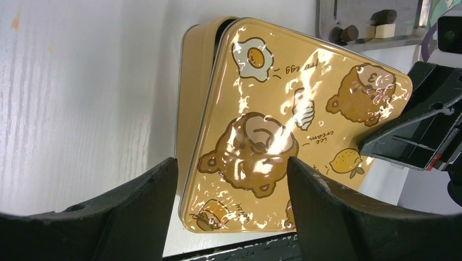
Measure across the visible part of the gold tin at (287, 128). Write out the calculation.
Real size ~ 17.7 cm
Edge pixels: (178, 122), (367, 134)
Size in the image = sqrt((367 - 178)**2 + (134 - 122)**2) = 189 px
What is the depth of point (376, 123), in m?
0.217
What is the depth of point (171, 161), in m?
0.133
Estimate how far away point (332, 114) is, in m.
0.199
